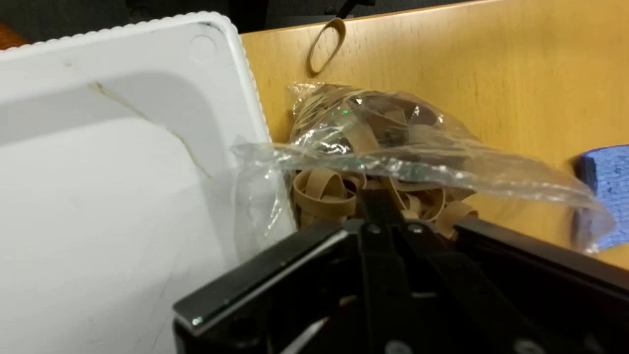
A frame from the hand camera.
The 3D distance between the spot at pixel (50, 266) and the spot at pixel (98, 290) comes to 2.6 centimeters.
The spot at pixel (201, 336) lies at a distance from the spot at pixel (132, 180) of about 13.0 centimeters.
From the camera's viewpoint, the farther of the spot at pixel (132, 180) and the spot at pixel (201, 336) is the spot at pixel (132, 180).
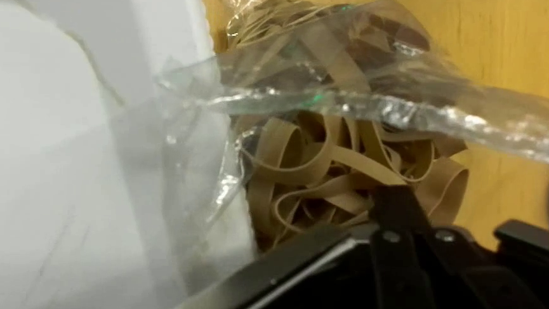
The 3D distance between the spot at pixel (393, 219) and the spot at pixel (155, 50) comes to 10.2 centimeters.
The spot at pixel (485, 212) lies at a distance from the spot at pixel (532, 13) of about 18.3 centimeters.
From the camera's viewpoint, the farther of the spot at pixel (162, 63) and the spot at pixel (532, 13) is the spot at pixel (532, 13).
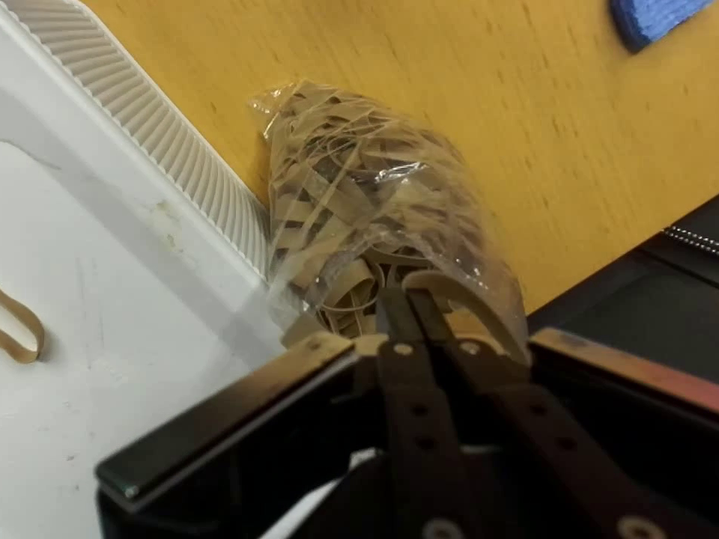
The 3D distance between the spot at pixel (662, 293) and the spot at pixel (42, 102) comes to 55.3 centimeters.
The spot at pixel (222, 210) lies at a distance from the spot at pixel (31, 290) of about 10.8 centimeters.
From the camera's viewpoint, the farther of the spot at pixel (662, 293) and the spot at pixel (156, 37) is the spot at pixel (662, 293).
